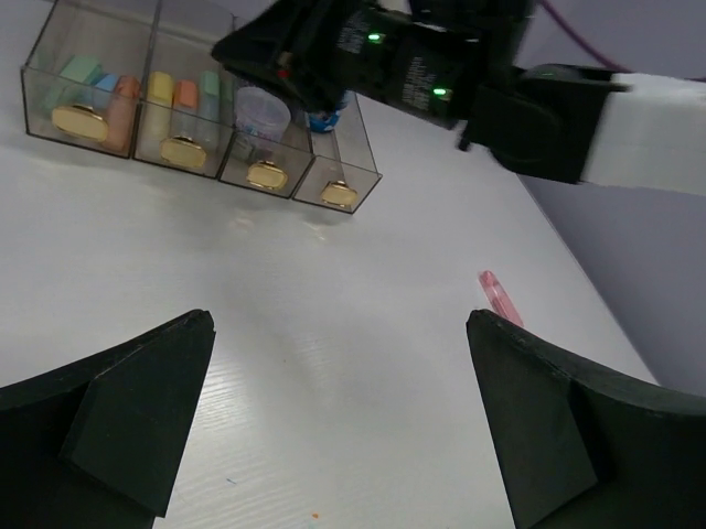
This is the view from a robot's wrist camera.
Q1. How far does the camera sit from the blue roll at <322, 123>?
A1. 54.7 cm

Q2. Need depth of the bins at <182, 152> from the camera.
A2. 37.4 cm

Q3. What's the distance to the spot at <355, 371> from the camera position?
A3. 38.0 cm

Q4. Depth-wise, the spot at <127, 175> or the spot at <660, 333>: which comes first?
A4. the spot at <127, 175>

